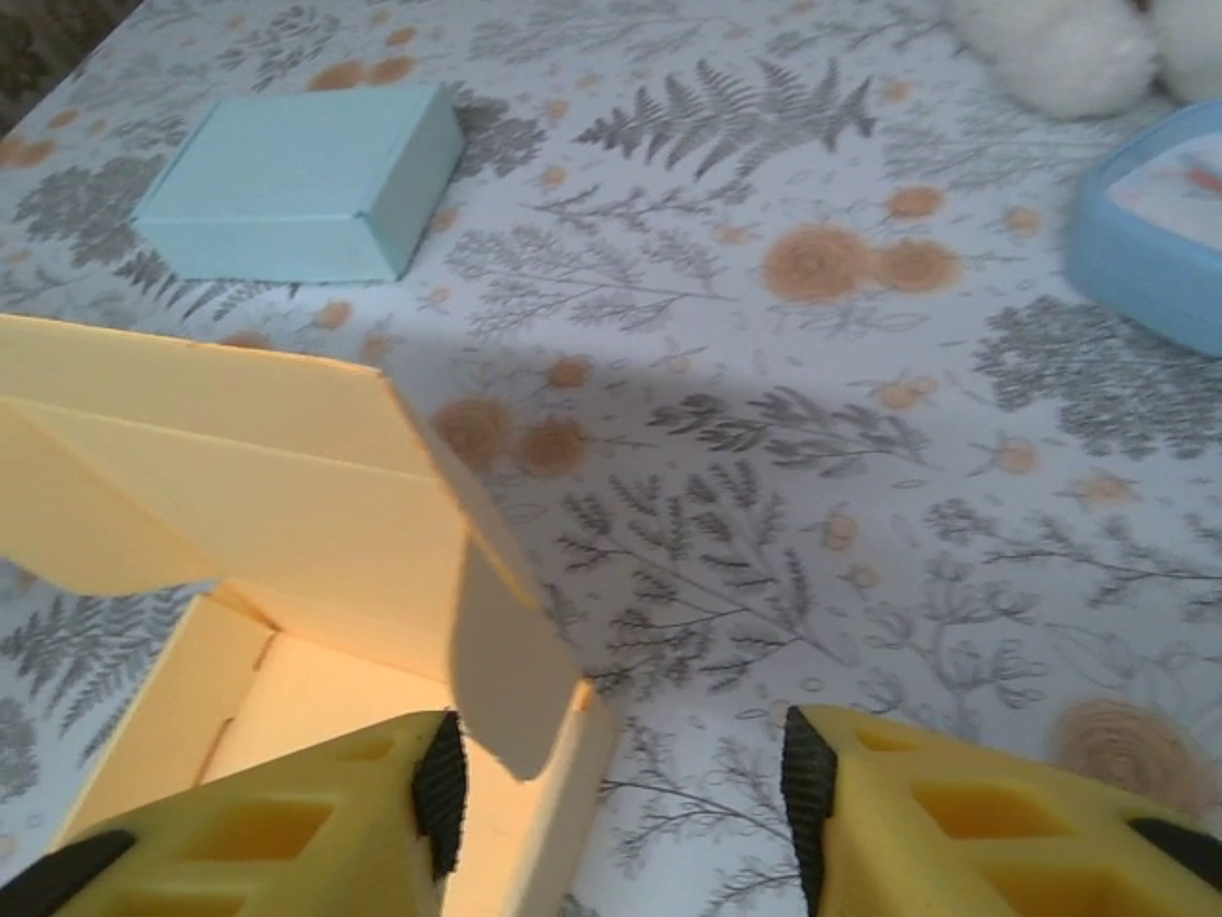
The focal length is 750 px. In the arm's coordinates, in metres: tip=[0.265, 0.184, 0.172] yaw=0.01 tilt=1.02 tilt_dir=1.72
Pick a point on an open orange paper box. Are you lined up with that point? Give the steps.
Open orange paper box: at (289, 497)
Spot straight below the gripper: (739, 850)
Offset right in the image ~ -0.083 m
Offset up in the image ~ 0.064 m
Image right, in the arm's axes = (cos(yaw), sin(yaw)) = (cos(0.01), sin(0.01)) = (1.000, 0.010)
Image up, in the arm's axes = (-sin(yaw), cos(yaw)) = (-0.010, 1.000)
Move = offset right * image right + offset up * image up = -0.083 * (1.000, 0.010) + 0.064 * (-0.010, 1.000) = (-0.084, 0.063) m
Target = tip + move = (0.265, 0.184) + (-0.084, 0.063) = (0.181, 0.247) m
Length of the move = sqrt((-0.084)**2 + 0.063**2) = 0.105 m
Lined up (within 0.02 m)? 0.105 >= 0.02, so no
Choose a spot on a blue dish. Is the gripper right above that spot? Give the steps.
Blue dish: at (1165, 213)
Spot straight below the gripper: (739, 850)
Offset right in the image ~ 0.177 m
Offset up in the image ~ 0.193 m
Image right, in the arm's axes = (cos(yaw), sin(yaw)) = (cos(0.01), sin(0.01)) = (1.000, 0.010)
Image up, in the arm's axes = (-sin(yaw), cos(yaw)) = (-0.010, 1.000)
Move = offset right * image right + offset up * image up = 0.177 * (1.000, 0.010) + 0.193 * (-0.010, 1.000) = (0.175, 0.195) m
Target = tip + move = (0.265, 0.184) + (0.175, 0.195) = (0.440, 0.379) m
Length of the move = sqrt(0.175**2 + 0.195**2) = 0.262 m
Lined up (within 0.02 m)? 0.262 >= 0.02, so no
